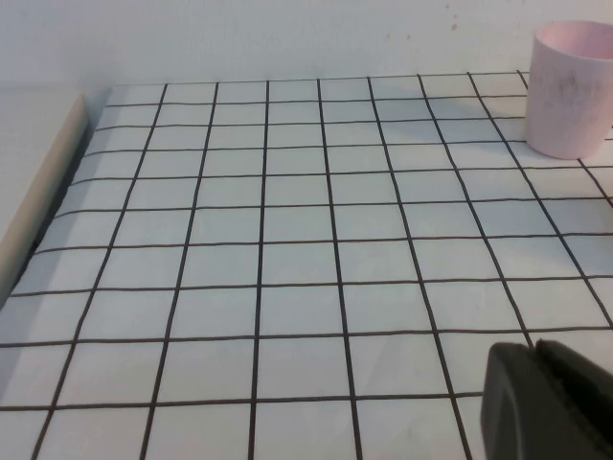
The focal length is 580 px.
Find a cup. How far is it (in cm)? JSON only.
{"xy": [574, 88], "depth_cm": 39.8}
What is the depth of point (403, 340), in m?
0.304
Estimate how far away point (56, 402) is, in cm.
27.8
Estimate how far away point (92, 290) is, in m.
0.334
